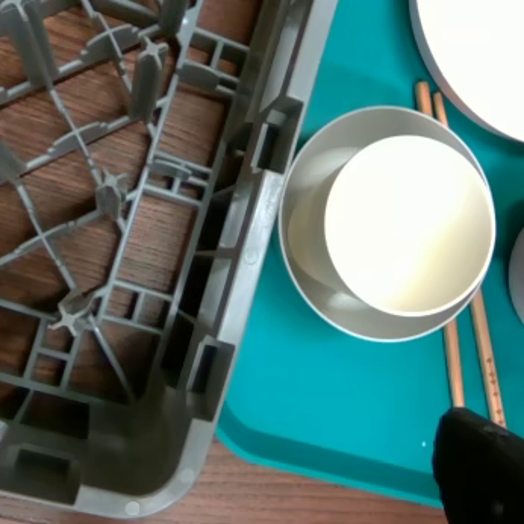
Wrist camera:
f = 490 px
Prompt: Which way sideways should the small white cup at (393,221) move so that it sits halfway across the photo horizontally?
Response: Left

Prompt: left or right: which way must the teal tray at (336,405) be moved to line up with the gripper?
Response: Left

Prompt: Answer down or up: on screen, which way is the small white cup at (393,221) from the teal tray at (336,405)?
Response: Up

